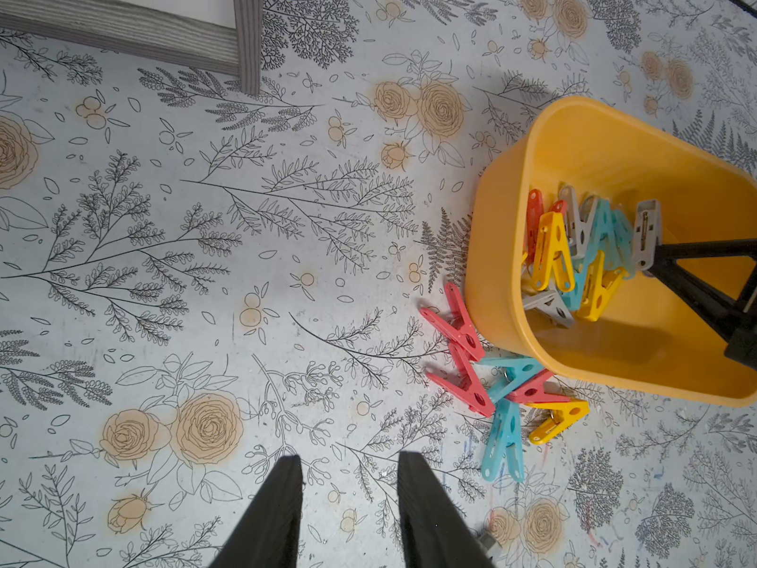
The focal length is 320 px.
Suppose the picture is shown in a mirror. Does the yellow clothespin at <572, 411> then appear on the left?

yes

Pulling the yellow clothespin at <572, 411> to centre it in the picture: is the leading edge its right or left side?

left

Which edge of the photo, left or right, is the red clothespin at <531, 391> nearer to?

right

